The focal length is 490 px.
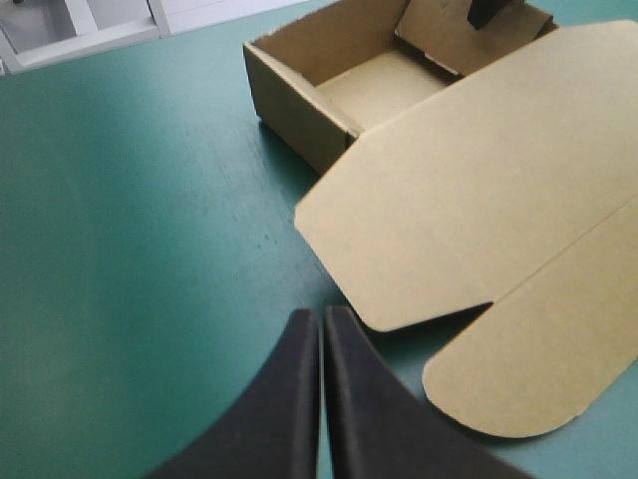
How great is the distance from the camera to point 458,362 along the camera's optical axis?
358 millimetres

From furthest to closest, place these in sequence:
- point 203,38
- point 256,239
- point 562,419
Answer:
1. point 203,38
2. point 256,239
3. point 562,419

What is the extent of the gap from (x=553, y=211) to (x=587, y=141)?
0.075 metres

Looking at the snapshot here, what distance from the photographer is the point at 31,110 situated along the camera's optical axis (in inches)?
25.44

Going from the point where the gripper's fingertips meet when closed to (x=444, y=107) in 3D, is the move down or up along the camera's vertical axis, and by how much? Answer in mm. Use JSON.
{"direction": "up", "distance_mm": 126}

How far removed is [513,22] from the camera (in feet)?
1.736

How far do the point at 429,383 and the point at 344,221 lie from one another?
0.134m

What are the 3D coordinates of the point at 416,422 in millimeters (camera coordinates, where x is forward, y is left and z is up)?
(71, -14, -30)

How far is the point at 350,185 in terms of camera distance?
400 mm

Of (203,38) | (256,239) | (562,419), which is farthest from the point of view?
(203,38)

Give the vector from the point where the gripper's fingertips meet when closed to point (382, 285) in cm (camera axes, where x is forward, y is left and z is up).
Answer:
(24.5, -4.8, -2.1)

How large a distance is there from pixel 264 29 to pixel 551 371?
0.605 metres

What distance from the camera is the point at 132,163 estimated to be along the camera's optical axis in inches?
22.57

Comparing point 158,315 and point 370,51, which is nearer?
point 158,315

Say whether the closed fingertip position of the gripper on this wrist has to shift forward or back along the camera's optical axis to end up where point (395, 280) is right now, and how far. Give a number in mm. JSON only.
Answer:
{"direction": "forward", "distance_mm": 246}

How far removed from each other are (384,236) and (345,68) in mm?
334

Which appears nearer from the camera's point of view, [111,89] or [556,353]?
[556,353]

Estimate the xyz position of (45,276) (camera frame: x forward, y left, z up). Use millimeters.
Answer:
(476, 258, -59)

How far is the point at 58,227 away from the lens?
0.516m

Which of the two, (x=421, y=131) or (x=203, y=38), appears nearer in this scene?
(x=421, y=131)

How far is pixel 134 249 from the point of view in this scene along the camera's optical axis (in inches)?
19.36

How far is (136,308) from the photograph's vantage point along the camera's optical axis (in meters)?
0.447

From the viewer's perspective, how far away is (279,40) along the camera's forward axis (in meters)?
0.549

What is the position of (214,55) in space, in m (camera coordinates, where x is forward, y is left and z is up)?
(0.707, 0.143, 0.228)

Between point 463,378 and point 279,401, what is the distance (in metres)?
0.310

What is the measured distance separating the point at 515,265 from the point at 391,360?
124 millimetres

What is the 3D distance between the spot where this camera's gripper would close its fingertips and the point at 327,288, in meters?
0.333
